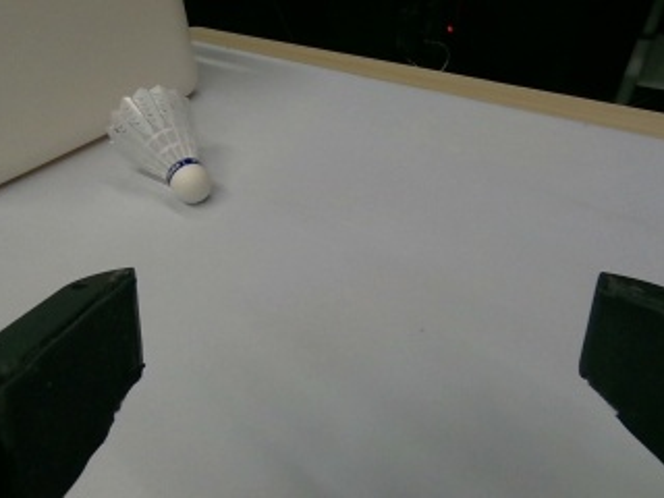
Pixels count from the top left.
(1) Quick one: depth of the spot at (416,235)?
1. 452 mm
2. 253 mm
Solution: 2
(2) closest to cam between the spot at (202,32) and the spot at (482,106)?
1. the spot at (202,32)
2. the spot at (482,106)
Solution: 2
(3) Could you tell me how far apart the spot at (144,416) and the spot at (48,432) really are?
1. 141 mm
2. 77 mm
3. 256 mm
4. 42 mm
Solution: 1
(4) Let me know the depth of the spot at (48,432).
1. 55 mm
2. 115 mm
Solution: 1
(5) Tell me how far into the scene the spot at (144,416) sits, measured from the camera.
1. 111 mm
2. 68 mm
3. 42 mm
4. 181 mm
Solution: 4
